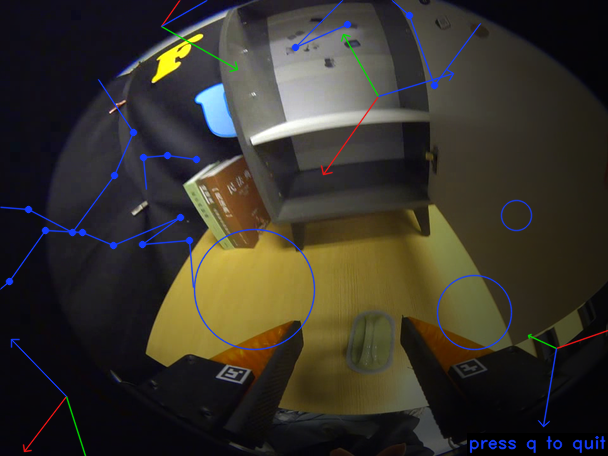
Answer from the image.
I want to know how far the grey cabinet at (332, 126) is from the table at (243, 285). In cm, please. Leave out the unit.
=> 43.6
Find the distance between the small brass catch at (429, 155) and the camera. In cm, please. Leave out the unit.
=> 30.3
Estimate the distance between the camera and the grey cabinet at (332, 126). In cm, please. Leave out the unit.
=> 32.3
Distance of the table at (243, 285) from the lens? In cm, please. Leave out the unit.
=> 47.7
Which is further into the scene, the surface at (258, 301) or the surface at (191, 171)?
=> surface at (191, 171)
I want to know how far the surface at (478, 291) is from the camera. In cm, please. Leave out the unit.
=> 27.3
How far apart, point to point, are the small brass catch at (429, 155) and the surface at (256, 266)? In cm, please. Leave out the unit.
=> 48.6
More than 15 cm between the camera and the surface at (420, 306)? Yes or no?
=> Yes.
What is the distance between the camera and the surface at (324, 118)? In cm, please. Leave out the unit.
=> 40.1
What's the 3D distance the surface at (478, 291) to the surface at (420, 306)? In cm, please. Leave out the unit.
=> 12.9
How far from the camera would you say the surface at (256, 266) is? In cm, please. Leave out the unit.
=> 52.1
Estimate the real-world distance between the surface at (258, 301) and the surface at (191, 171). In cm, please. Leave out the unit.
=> 60.6
